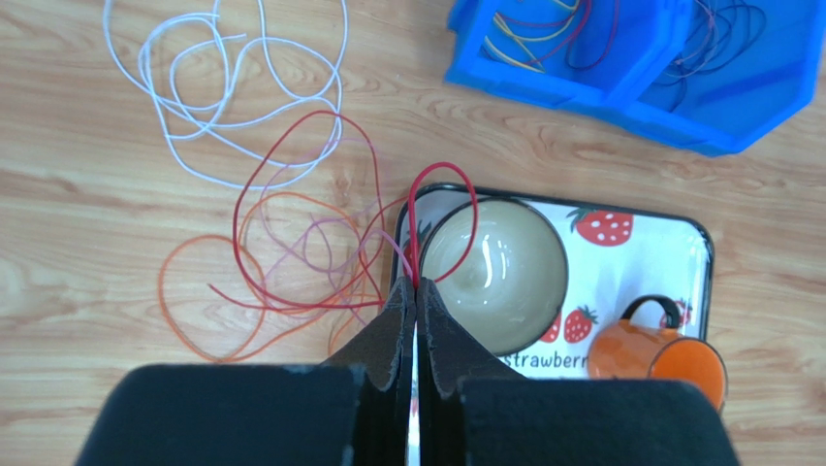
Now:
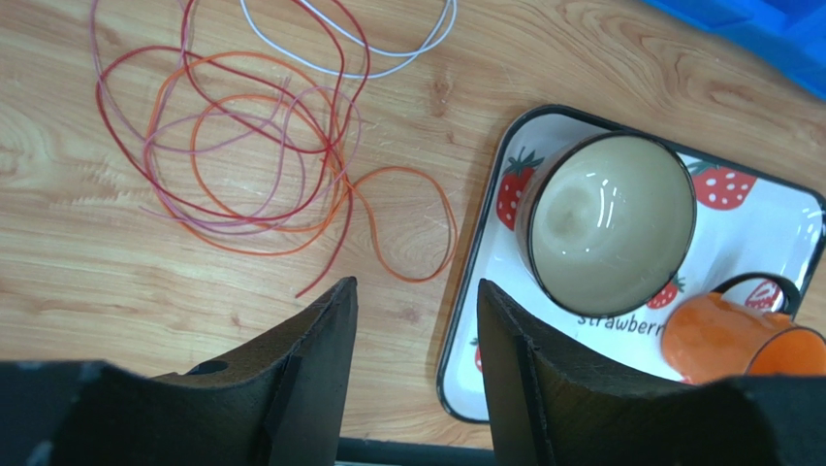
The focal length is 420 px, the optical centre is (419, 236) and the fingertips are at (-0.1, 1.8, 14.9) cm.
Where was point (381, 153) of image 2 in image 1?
[298, 243]
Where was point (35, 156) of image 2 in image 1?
[8, 288]
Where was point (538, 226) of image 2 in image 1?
[445, 284]
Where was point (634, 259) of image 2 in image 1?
[530, 301]
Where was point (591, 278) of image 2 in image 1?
[496, 322]
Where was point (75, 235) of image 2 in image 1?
[40, 349]
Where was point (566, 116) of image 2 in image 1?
[449, 190]
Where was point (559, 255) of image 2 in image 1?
[468, 306]
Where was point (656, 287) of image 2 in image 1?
[548, 322]
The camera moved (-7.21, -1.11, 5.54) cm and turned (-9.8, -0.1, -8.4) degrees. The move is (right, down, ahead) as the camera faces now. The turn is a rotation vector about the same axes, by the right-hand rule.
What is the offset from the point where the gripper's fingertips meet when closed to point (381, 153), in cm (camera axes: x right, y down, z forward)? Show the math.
Same point in image 1: (298, 243)
Lens distortion: small
Without the rotation = (298, 243) rotated by (9.8, 0.1, 8.4) degrees = (303, 153)
Disparity in x = 303 − 381 = -78 px
Pixels from centre = 303 − 419 = -116 px
Depth = (focal length × move right − pixels from centre × move ahead) ÷ disparity = (420 × (-7.21) − (-116) × 5.54) ÷ (-78) = (-3028.2 − (-642.64)) ÷ (-78) = -2385.56 ÷ (-78) = 30.6 cm
Right of the camera = (x − centre x) × depth ÷ focal length = (381 − 419) × 30.6 ÷ 420 = -2.8 cm
Down from the camera = (y − centre y) × depth ÷ focal length = (153 − 236) × 30.6 ÷ 420 = -6.0 cm
From the fingertips = (right, down, depth) − fingertips = (-2.8, -6.0, 30.6) − (-0.1, 1.8, 14.9) = (-2.7, -7.8, 15.7) cm
Would the fingertips close on that exact spot? no
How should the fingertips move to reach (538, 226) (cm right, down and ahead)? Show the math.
Same point in image 1: (445, 284)
Lens distortion: small
Without the rotation = (445, 284) rotated by (9.8, 0.1, 8.4) degrees = (444, 216)
Disparity in x = 444 − 538 = -94 px
Pixels from centre = 444 − 419 = 25 px
Depth = (focal length × move right − pixels from centre × move ahead) ÷ disparity = (420 × (-7.21) − 25 × 5.54) ÷ (-94) = (-3028.2 − 138.5) ÷ (-94) = -3166.7 ÷ (-94) = 33.7 cm
Right of the camera = (x − centre x) × depth ÷ focal length = (538 − 419) × 33.7 ÷ 420 = 9.5 cm
Down from the camera = (y − centre y) × depth ÷ focal length = (226 − 236) × 33.7 ÷ 420 = -0.8 cm
From the fingertips = (right, down, depth) − fingertips = (9.5, -0.8, 33.7) − (-0.1, 1.8, 14.9) = (9.6, -2.6, 18.8) cm
Would the fingertips close on that exact spot? no
